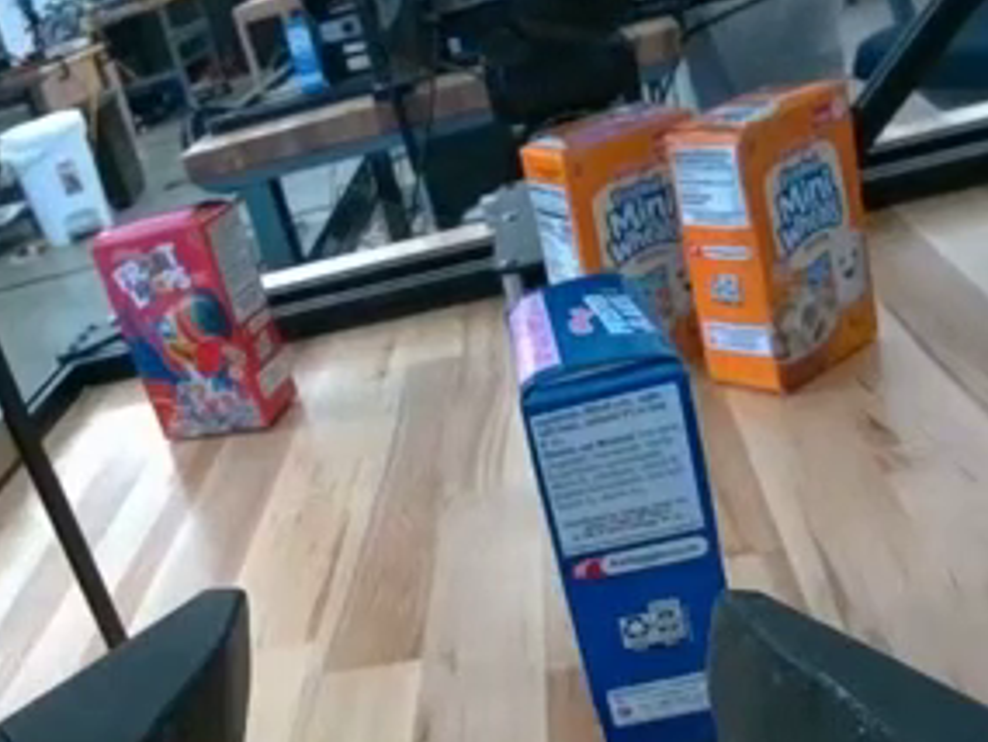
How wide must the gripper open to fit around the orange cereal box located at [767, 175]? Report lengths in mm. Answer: Around 81 mm across.
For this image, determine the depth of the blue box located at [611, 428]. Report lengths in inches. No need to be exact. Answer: 11 in or so.
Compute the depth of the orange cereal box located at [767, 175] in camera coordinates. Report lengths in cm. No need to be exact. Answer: Approximately 47 cm.
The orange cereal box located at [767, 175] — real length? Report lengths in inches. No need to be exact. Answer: Maybe 5 in.
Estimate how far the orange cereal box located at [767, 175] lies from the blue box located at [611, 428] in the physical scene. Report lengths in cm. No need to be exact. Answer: approx 25 cm
